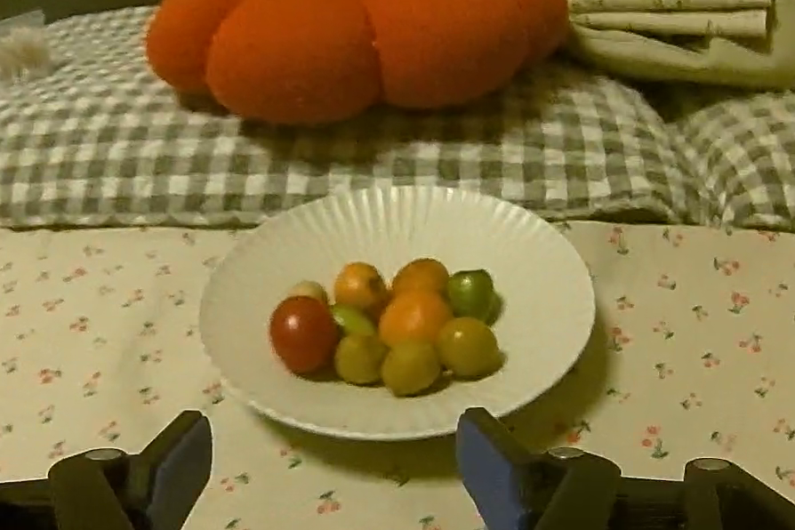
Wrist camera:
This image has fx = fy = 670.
For the log: distance between the green fruit at (470, 293) and the plate at (549, 353)? 0.06 metres
Give me the depth of the orange fruit at (415, 317). 0.34 metres
In the actual world, the orange fruit at (415, 317) is how far from the red tomato at (304, 333)? 0.06 metres
